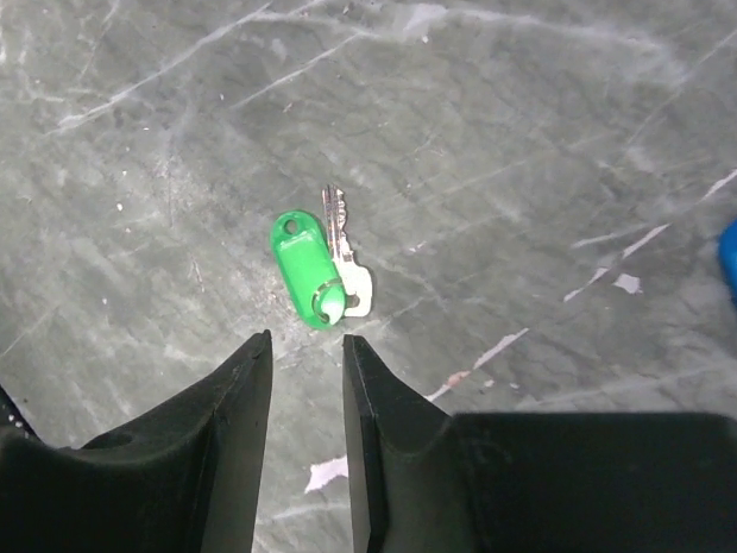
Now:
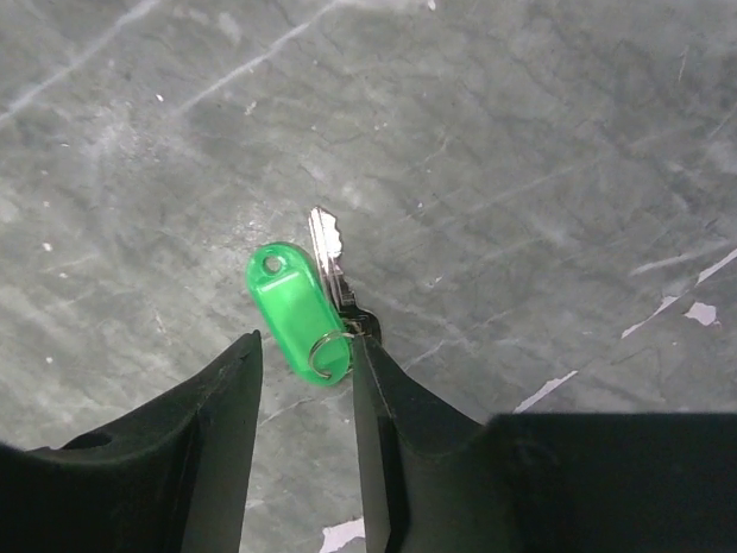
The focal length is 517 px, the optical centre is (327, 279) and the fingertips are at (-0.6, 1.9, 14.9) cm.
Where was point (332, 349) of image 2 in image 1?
[331, 296]
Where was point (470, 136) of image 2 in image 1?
[449, 134]
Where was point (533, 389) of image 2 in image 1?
[492, 343]
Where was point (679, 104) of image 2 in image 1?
[604, 117]
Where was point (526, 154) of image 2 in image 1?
[490, 149]
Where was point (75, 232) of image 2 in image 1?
[143, 196]
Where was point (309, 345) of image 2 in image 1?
[314, 293]
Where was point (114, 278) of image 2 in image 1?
[167, 234]
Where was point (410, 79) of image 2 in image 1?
[406, 90]
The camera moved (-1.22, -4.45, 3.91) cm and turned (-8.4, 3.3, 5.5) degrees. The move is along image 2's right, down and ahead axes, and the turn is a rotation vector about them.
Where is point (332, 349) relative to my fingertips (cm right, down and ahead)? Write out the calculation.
Match in image 1: (331, 296)
Lens distortion: small
With the camera's turn undone = (331, 296) rotated by (8.4, -3.3, -5.5) degrees = (299, 221)
Shift in y = 221 - 349 = -128 px
Pixels from centre = 221 - 279 = -58 px
Depth = (focal length · move down - pixels from centre · move ahead) / shift = (517 · (-4.45) - (-58) · 3.91) / (-128) = (-2300.65 - (-226.78)) / (-128) = -2073.87 / (-128) = 16.2 cm
Right of the camera = (x - centre x) · depth / focal length = (332 - 327) · 16.2 / 517 = 0.2 cm
Down from the camera = (y - centre y) · depth / focal length = (349 - 279) · 16.2 / 517 = 2.2 cm
Offset = (right, down, depth) - fingertips = (0.2, 2.2, 16.2) - (-0.6, 1.9, 14.9) = (0.8, 0.3, 1.3) cm
Between the fingers? maybe
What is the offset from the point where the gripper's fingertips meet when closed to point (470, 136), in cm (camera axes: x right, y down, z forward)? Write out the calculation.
Match in image 1: (449, 134)
Lens distortion: small
With the camera's turn undone = (449, 134) rotated by (8.4, -3.3, -5.5) degrees = (405, 40)
Shift in y = 40 - 136 = -96 px
Pixels from centre = 40 - 279 = -239 px
Depth = (focal length · move down - pixels from centre · move ahead) / shift = (517 · (-4.45) - (-239) · 3.91) / (-96) = (-2300.65 - (-934.49)) / (-96) = -1366.16 / (-96) = 14.2 cm
Right of the camera = (x - centre x) · depth / focal length = (470 - 327) · 14.2 / 517 = 3.9 cm
Down from the camera = (y - centre y) · depth / focal length = (136 - 279) · 14.2 / 517 = -3.9 cm
Offset = (right, down, depth) - fingertips = (3.9, -3.9, 14.2) - (-0.6, 1.9, 14.9) = (4.5, -5.8, -0.7) cm
Between the fingers? no
